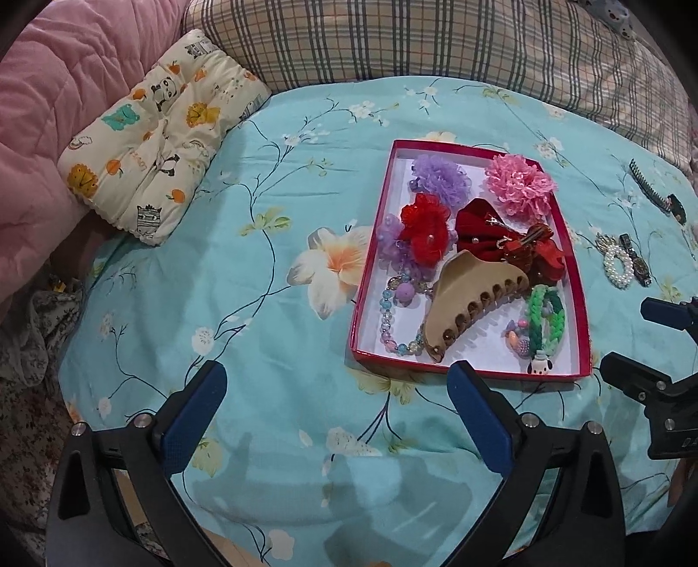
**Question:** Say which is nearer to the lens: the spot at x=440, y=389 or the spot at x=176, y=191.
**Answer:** spot at x=440, y=389

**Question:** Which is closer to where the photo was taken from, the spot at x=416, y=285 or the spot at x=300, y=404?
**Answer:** spot at x=300, y=404

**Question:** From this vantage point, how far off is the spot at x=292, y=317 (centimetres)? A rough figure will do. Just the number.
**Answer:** 24

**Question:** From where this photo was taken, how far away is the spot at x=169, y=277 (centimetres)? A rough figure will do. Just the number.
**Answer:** 30

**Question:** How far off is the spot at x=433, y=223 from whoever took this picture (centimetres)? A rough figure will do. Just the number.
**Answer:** 21

